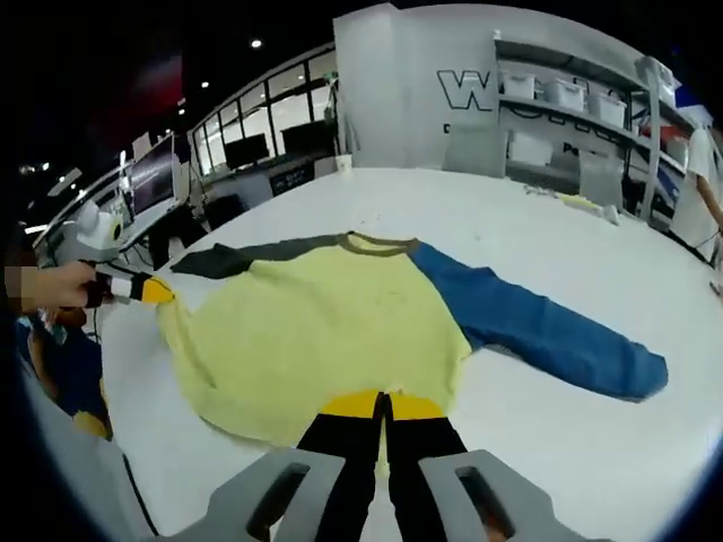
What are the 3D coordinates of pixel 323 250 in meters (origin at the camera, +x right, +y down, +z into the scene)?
(-0.085, -0.054, 0.395)

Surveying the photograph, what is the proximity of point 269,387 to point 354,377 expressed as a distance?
0.09m

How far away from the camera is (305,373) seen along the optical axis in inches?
8.43

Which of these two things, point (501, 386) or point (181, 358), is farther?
point (181, 358)

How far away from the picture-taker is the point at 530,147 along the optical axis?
148.4 cm

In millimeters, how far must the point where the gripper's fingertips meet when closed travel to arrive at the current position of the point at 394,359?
94

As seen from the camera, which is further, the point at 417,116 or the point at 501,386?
the point at 417,116

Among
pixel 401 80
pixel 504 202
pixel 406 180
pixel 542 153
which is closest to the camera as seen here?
pixel 504 202

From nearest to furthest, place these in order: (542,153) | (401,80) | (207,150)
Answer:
(542,153), (401,80), (207,150)

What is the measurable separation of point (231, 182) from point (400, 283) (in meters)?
2.66

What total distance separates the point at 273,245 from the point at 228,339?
0.24 m

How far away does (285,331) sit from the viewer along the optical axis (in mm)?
260

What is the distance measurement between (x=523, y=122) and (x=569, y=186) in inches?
34.88

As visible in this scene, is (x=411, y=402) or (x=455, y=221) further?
(x=455, y=221)

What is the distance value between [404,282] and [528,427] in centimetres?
22.4

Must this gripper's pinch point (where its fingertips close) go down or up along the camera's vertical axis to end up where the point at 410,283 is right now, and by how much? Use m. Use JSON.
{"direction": "up", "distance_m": 0.053}

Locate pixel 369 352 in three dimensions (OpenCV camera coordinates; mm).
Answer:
(-4, 69, 228)

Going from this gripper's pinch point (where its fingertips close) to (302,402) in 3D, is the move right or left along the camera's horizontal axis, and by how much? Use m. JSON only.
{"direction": "left", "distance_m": 0.076}

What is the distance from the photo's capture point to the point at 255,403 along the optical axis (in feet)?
0.61

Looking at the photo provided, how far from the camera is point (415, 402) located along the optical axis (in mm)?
94

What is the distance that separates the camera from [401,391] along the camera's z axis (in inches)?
7.52

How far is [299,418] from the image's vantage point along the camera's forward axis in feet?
0.57

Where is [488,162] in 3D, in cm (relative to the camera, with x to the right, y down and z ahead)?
(78.5, -82.6, 135.7)

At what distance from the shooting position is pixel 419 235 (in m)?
0.42

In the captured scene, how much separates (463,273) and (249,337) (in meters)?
0.29

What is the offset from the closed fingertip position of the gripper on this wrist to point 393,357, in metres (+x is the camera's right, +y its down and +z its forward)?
(0.007, 0.017, 0.094)

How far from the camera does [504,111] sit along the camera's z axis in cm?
164.3
